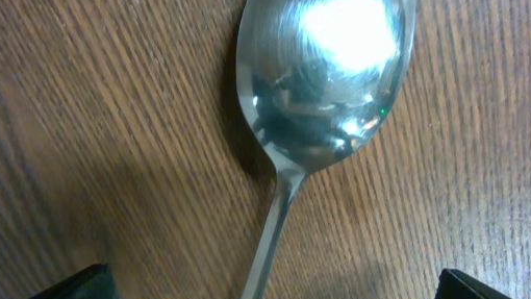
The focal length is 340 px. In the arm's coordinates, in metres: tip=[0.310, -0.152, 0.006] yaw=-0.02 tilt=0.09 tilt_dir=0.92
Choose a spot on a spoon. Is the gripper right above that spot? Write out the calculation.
Spoon: at (328, 25)
Where the gripper would land: (270, 249)
Gap right in the picture ≈ 0.014 m
Gap up in the picture ≈ 0.068 m
Picture right, in the arm's axes = (cos(yaw), sin(yaw)) = (cos(-0.02), sin(-0.02)) = (1.000, -0.020)
Picture up, in the arm's axes = (-sin(yaw), cos(yaw)) = (0.020, 1.000)
Move = gap right × picture right + gap up × picture up = 0.014 × (1.000, -0.020) + 0.068 × (0.020, 1.000) = (0.015, 0.068) m
New position = tip + move = (0.310, -0.152) + (0.015, 0.068) = (0.325, -0.084) m
Length of the move = √(0.015² + 0.068²) = 0.070 m
Lined up (within 0.02 m)? 0.070 ≥ 0.02, so no
